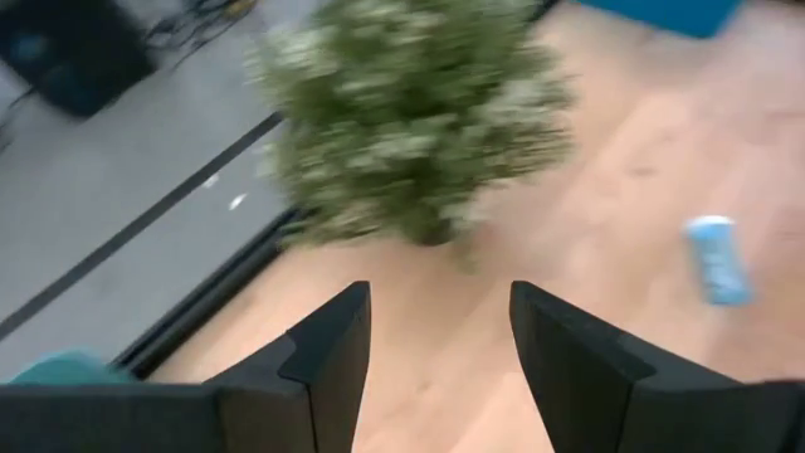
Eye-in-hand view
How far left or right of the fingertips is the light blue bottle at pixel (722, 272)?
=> right: 21.4 centimetres
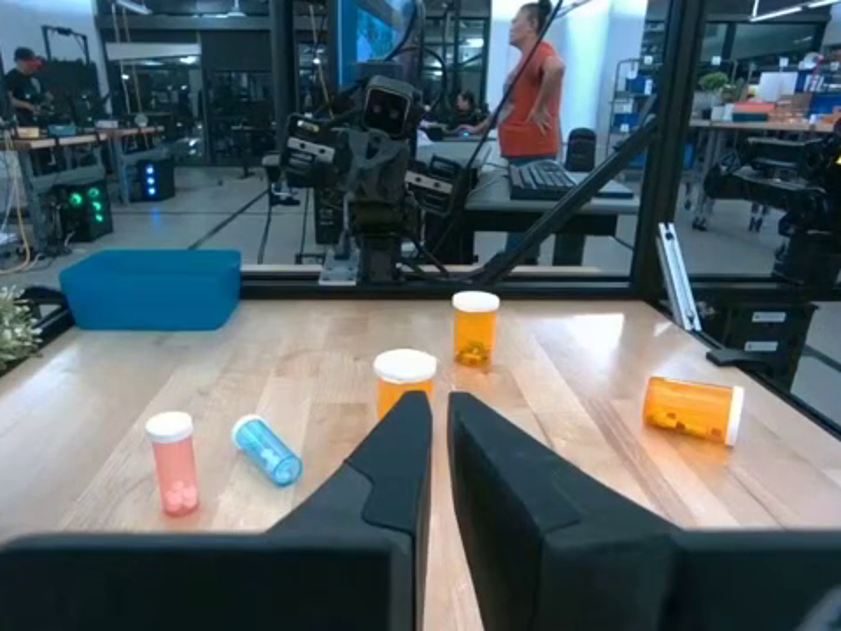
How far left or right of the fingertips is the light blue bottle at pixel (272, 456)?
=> left: 9.0 centimetres
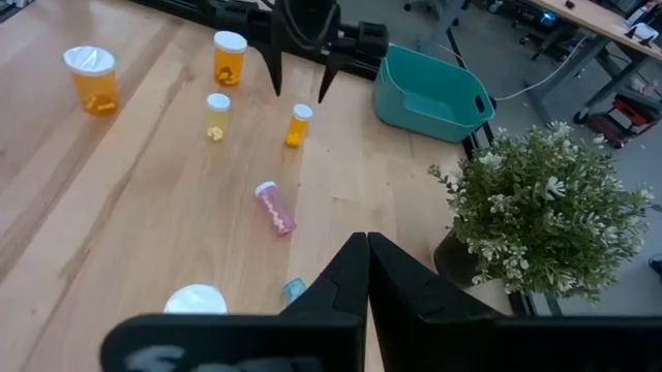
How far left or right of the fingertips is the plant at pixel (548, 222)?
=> right: 17.1 centimetres
